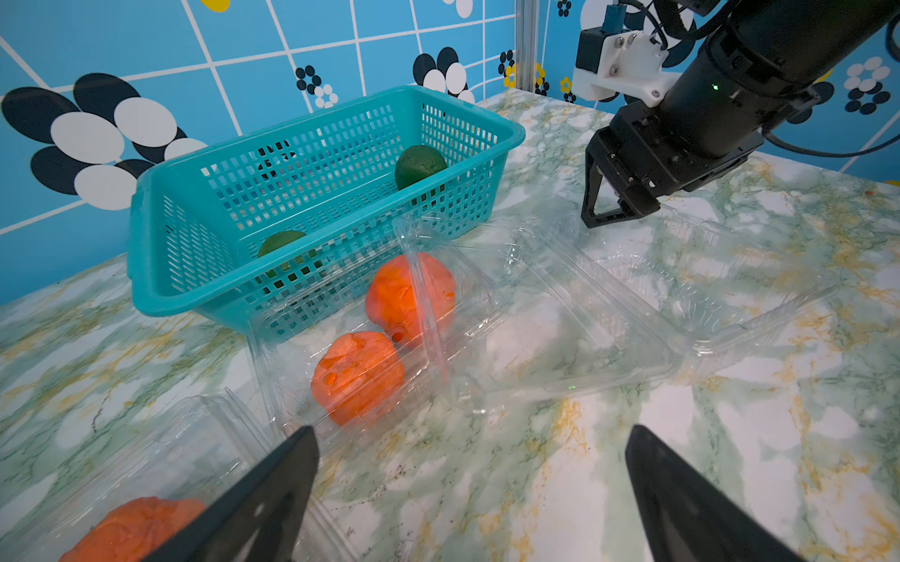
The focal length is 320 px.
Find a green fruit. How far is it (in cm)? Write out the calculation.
Position in the image: (420, 162)
Opposite edges: (394, 173), (439, 152)
Apparent size = √((439 − 394)² + (173 − 152)²) = 50 px
Actual size ≈ 6.0 cm
Depth = focal length × actual size / apparent size = 320 × 6.0 / 50 = 38.4 cm
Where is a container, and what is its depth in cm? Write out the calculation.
Position in the image: (720, 291)
Opposite edges: (662, 205), (771, 342)
Apparent size = √((771 − 662)² + (342 − 205)²) = 175 px
Actual size ≈ 18.2 cm
Depth = focal length × actual size / apparent size = 320 × 18.2 / 175 = 33.3 cm
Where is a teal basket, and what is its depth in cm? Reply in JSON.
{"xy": [304, 176], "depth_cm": 43.9}
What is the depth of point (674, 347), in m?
0.267
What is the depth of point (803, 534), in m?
0.179
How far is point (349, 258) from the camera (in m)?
0.288
